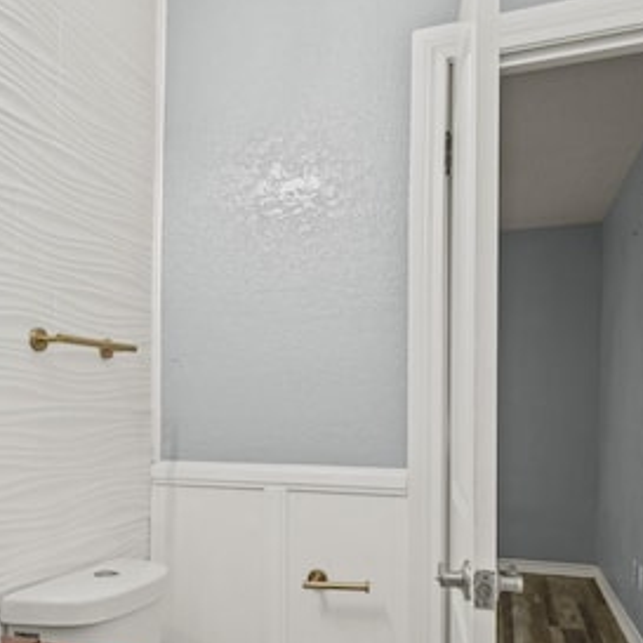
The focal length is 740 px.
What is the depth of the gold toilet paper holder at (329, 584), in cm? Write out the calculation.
Opposite edges: (304, 578), (371, 589)
True size: about 16.2 cm
Size in pixels = sqrt((371 - 304)^2 + (589 - 578)^2) = 68 px
Distance from the camera = focal length * true size / size in pixels = 740 * 16.2 / 68 = 176.3 cm
